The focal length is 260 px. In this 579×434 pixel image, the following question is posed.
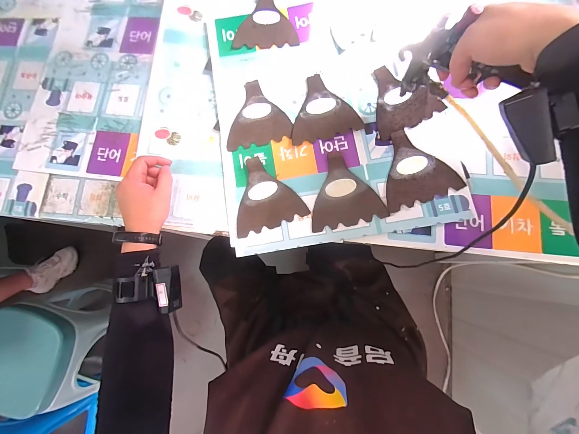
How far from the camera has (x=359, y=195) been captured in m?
0.41

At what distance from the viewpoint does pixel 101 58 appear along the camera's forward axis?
508 millimetres

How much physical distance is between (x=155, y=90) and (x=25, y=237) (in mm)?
1487

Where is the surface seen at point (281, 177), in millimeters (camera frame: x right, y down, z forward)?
(-14, -67, 433)

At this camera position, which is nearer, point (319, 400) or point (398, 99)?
point (319, 400)

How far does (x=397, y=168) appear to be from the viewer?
41.4 cm

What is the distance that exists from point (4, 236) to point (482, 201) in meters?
1.94

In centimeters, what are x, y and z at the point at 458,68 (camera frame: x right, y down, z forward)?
(19.7, -17.4, 30.0)

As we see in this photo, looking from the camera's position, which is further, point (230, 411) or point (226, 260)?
point (226, 260)

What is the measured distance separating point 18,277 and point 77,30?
4.268ft

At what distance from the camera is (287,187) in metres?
0.43

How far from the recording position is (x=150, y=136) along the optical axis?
472 millimetres

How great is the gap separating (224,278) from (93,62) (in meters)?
0.55

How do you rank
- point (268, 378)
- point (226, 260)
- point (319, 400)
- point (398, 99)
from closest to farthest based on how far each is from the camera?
point (319, 400) → point (268, 378) → point (398, 99) → point (226, 260)

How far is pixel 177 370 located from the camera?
1106 mm

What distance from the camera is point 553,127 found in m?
0.23

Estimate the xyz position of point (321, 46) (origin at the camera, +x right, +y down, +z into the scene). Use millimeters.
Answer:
(58, -307, 461)

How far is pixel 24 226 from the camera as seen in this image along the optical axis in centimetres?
134.5

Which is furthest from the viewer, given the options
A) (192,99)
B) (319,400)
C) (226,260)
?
(226,260)

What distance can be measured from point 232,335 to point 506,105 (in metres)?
0.61

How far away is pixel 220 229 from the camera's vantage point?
0.44 m

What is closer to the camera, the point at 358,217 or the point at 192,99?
the point at 358,217

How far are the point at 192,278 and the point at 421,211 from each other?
1.03 metres
